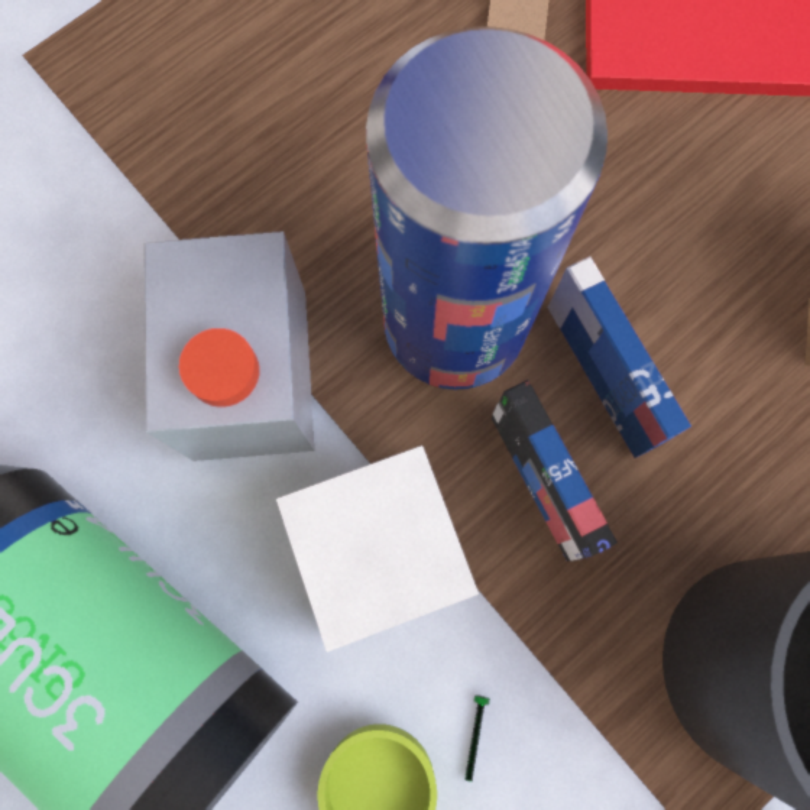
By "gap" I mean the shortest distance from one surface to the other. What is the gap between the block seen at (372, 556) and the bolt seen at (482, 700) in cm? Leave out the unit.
3
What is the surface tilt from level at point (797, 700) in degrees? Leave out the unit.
0
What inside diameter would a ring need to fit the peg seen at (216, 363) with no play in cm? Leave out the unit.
2
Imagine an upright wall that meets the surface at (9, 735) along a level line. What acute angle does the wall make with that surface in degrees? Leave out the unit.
61
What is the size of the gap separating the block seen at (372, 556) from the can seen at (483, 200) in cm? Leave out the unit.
3
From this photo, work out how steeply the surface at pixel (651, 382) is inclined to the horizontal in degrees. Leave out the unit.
0
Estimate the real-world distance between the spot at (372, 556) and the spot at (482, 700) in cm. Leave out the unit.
7
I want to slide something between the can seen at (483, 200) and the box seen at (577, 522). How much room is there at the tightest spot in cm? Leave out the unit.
1
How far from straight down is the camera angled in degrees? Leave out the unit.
13
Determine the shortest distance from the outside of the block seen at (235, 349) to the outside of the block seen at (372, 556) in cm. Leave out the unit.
2
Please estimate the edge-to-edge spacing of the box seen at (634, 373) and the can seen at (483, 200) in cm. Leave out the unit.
1
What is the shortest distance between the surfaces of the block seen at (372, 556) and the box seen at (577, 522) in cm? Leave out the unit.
3
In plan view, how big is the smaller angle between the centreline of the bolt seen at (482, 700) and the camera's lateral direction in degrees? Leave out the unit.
79
